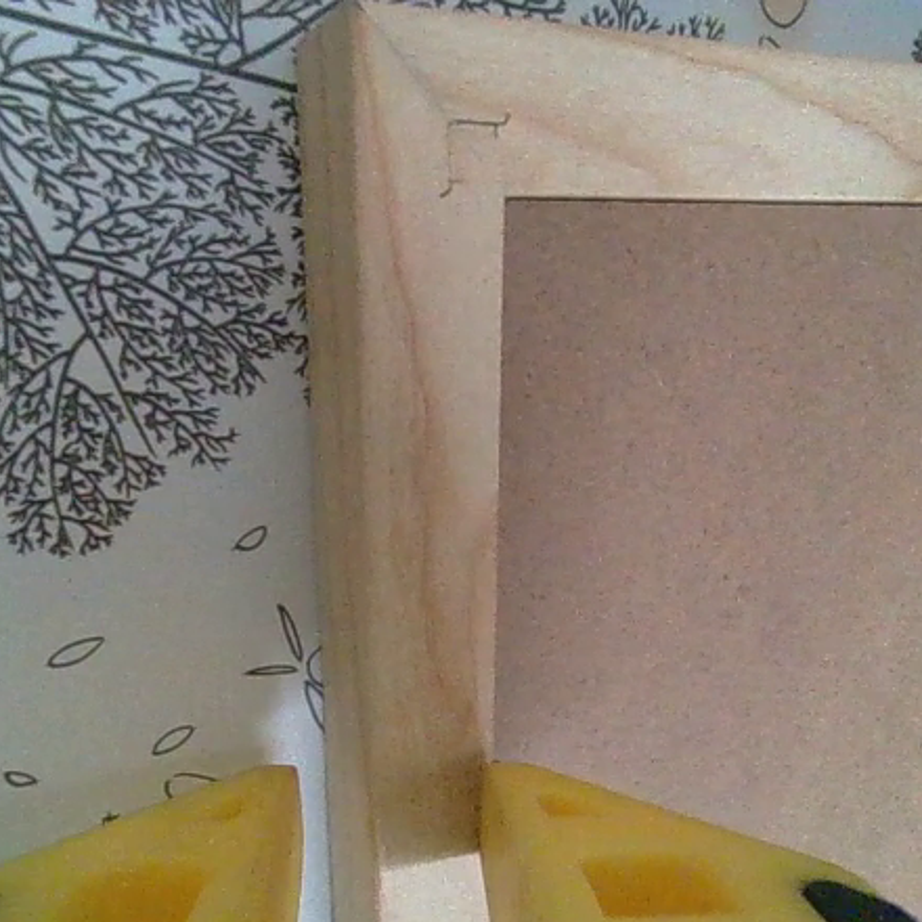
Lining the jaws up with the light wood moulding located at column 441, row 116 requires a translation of 0.004 m right and 0.071 m up.
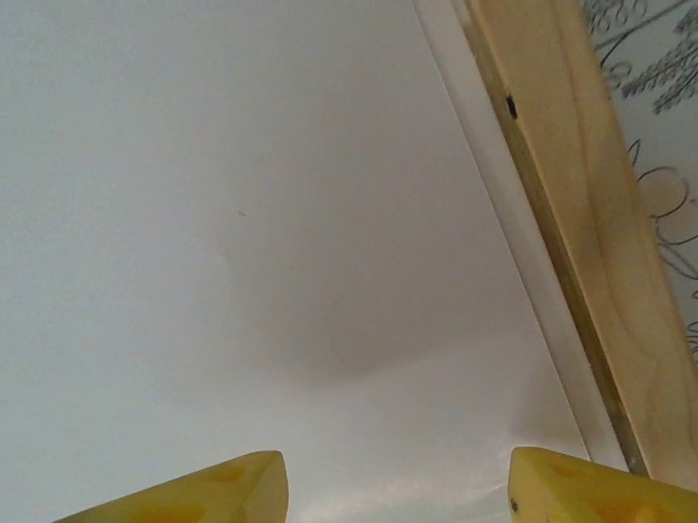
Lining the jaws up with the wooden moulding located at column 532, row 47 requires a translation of 0.026 m right and 0.076 m up.
